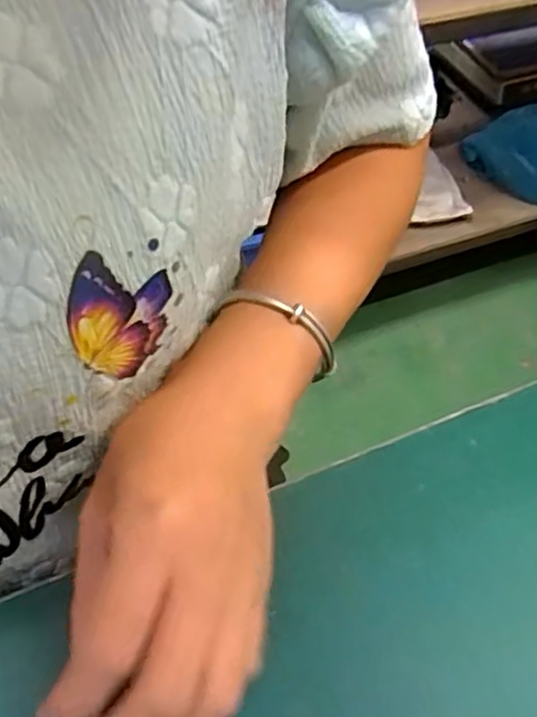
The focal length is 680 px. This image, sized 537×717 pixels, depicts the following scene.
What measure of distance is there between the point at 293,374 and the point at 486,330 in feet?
3.481

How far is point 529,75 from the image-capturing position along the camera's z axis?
1424 mm

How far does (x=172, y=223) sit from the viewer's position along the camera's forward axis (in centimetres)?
20.7

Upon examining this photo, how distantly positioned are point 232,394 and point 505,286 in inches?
47.32

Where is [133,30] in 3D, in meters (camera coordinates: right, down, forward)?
(-0.036, -0.089, 0.187)

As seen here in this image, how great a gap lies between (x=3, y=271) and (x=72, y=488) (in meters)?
0.116

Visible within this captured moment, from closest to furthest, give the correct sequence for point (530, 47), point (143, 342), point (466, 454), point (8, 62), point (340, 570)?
point (8, 62), point (143, 342), point (340, 570), point (466, 454), point (530, 47)

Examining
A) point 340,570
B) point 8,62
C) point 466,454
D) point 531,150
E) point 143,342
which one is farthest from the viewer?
point 531,150

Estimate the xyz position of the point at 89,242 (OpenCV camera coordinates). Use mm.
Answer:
(-50, -32, 192)

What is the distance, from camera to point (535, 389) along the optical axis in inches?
12.48

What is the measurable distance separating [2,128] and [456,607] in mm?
226

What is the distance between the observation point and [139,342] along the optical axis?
22.7 cm

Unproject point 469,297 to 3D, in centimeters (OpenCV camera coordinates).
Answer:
(40.1, -12.1, 134.3)

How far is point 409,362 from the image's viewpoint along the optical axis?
4.061ft

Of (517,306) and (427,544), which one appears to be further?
(517,306)

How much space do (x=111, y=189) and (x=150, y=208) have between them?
0.013 m

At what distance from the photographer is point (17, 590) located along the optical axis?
0.940ft

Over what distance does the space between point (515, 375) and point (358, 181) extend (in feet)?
3.115

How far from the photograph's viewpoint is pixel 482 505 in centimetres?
28.8

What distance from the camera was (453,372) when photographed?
120.3 centimetres

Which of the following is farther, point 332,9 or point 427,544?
point 427,544

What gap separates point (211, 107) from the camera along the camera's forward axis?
20.1cm

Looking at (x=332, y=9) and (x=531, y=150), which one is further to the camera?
(x=531, y=150)
